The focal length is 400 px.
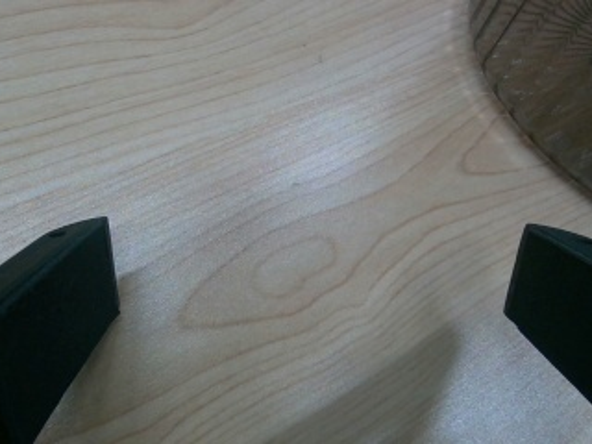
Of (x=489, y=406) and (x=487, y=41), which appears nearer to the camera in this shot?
(x=489, y=406)

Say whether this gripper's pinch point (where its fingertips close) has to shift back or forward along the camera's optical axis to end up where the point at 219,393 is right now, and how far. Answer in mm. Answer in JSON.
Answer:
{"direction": "back", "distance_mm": 25}

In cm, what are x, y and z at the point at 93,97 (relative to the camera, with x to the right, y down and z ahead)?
(-6.1, -3.8, 11.7)

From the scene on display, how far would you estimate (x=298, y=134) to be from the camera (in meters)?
0.124

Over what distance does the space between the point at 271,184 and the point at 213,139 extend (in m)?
0.022

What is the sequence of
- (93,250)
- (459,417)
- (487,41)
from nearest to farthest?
1. (93,250)
2. (459,417)
3. (487,41)

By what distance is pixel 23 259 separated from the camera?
0.065m

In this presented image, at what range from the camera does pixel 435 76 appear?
0.148 metres

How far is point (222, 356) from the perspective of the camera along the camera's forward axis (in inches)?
3.62

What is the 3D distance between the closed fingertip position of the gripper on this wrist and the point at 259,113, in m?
0.046

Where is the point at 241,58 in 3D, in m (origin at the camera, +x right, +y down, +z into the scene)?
(-0.019, -0.056, 0.135)

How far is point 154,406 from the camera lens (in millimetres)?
85

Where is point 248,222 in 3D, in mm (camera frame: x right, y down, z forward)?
(-13, 0, 108)

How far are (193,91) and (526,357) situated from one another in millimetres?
120

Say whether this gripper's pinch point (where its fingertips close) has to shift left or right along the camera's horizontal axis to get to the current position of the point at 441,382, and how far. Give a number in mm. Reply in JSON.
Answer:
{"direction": "right", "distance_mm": 32}

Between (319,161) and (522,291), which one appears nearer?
(522,291)

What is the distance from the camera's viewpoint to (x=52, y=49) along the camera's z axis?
123 mm

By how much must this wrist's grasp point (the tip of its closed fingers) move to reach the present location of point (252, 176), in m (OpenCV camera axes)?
(-0.016, -0.021, 0.001)

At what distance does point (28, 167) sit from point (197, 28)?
0.073 meters

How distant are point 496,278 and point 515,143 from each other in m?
0.052

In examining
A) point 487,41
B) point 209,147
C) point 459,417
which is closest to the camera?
point 459,417

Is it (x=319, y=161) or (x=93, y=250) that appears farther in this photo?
(x=319, y=161)

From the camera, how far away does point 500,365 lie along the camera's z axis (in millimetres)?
103

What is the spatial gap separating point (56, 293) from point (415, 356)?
80 mm

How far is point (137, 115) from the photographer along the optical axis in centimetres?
11.7

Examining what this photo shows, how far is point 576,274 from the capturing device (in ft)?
0.243
